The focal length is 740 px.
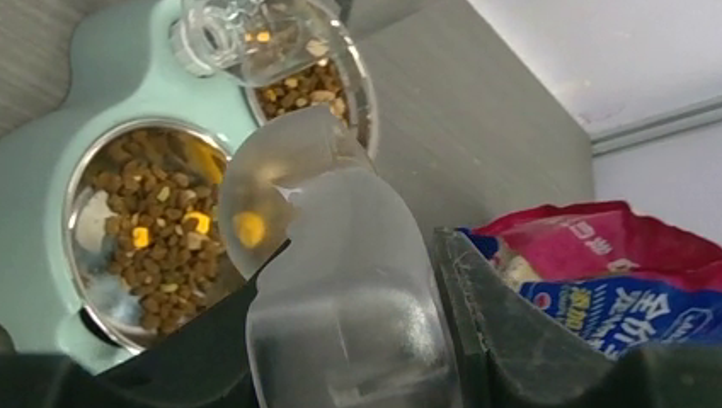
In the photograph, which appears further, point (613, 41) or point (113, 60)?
point (613, 41)

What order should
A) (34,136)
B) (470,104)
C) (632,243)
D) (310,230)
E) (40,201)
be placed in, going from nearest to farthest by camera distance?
1. (310,230)
2. (40,201)
3. (34,136)
4. (632,243)
5. (470,104)

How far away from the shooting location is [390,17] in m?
0.333

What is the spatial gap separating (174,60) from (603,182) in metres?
0.827

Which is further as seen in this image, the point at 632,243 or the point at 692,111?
the point at 692,111

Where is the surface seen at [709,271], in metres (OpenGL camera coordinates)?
(0.203, -0.039, -0.422)

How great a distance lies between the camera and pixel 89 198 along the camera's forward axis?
1.135 ft

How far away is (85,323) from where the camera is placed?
31.3 cm

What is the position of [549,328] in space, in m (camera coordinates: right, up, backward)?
(0.024, -0.016, -0.095)

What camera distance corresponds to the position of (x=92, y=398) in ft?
0.137

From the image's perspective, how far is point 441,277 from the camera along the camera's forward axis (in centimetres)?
11.5

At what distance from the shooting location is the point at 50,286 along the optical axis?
11.88 inches

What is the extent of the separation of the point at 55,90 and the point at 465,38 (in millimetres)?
511

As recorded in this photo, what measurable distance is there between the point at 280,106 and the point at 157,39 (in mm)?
120

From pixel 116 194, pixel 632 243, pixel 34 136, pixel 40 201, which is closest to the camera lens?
pixel 40 201

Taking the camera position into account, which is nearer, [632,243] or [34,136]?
[34,136]

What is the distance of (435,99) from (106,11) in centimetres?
37.2

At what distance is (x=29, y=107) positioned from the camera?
366mm

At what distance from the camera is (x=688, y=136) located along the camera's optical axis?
1010 mm

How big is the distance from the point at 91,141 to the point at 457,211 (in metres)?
0.413

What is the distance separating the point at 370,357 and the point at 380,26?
0.275 meters

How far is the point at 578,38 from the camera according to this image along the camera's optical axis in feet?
2.947

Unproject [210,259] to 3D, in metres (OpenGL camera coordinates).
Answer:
(-0.079, -0.028, -0.393)
